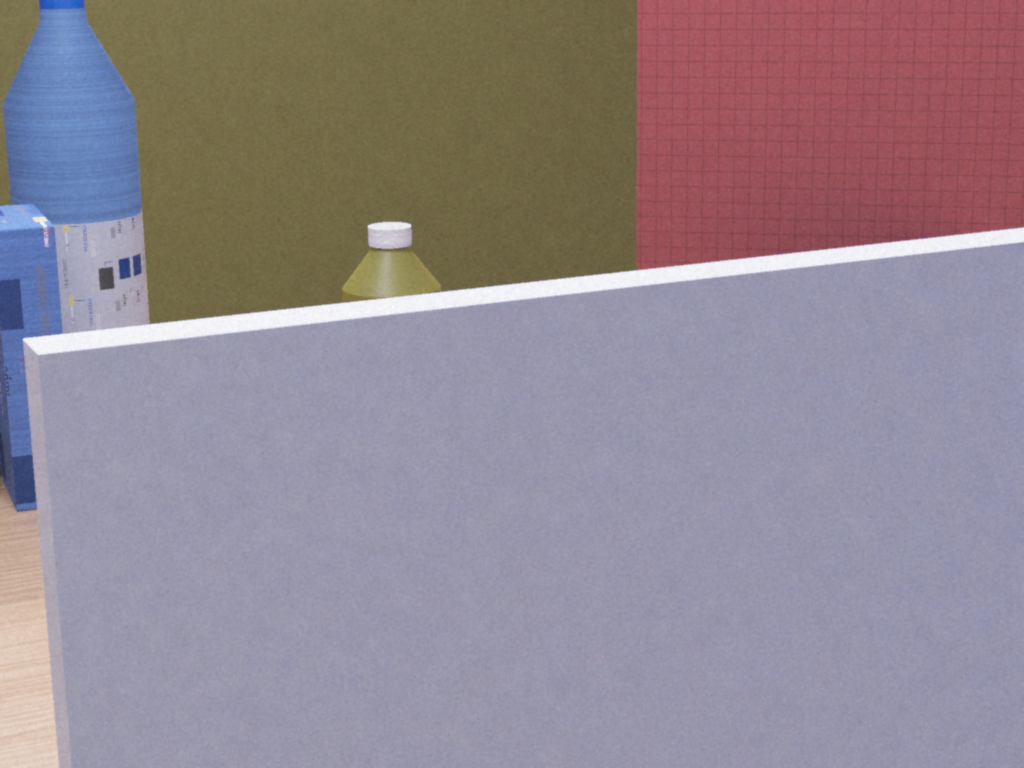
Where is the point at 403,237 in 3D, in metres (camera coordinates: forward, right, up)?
(1.272, -0.075, 0.101)

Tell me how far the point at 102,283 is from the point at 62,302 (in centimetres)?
3.0

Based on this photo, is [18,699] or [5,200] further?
[5,200]

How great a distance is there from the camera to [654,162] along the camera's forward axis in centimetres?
393.5

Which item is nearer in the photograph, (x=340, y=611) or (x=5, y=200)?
(x=340, y=611)

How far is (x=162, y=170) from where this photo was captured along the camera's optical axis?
5.695 ft

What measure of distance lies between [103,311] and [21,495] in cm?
17.1

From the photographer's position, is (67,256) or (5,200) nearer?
(67,256)

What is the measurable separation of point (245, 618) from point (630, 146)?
1472mm

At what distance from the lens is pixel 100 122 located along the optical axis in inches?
48.26

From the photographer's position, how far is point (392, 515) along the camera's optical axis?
0.54 m

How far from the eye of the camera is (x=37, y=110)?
1215 millimetres

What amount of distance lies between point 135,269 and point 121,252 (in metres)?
0.02

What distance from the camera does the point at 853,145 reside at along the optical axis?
3842 mm

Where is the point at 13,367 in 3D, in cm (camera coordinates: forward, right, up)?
(111.3, -30.2, 1.0)

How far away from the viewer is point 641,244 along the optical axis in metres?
3.99

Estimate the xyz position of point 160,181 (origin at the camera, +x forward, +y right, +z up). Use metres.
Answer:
(1.737, -0.333, 0.192)

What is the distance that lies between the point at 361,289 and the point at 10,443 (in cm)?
26.8

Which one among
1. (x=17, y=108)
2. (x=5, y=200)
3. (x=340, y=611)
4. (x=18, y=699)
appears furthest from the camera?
(x=5, y=200)

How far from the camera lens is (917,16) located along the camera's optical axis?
147.67 inches

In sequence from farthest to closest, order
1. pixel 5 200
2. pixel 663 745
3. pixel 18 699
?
1. pixel 5 200
2. pixel 18 699
3. pixel 663 745

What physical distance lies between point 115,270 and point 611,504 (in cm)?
75.5

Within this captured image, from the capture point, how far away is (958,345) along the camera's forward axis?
0.62 meters
